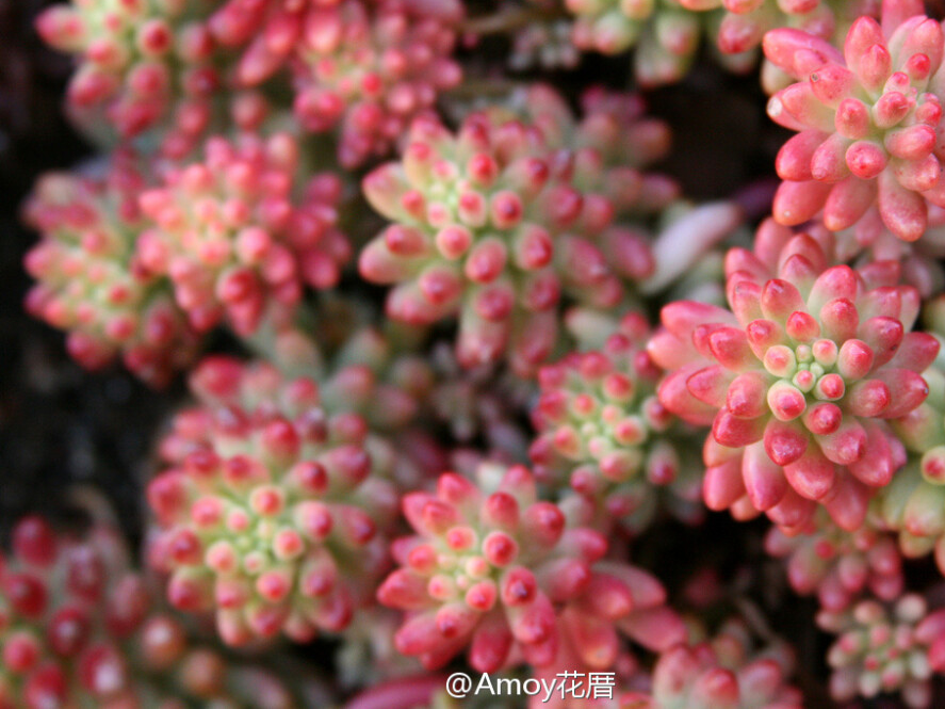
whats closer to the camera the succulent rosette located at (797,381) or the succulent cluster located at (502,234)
That would be the succulent rosette.
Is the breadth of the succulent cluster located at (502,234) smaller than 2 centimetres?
No.
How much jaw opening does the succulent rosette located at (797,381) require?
Approximately 4.1 centimetres.
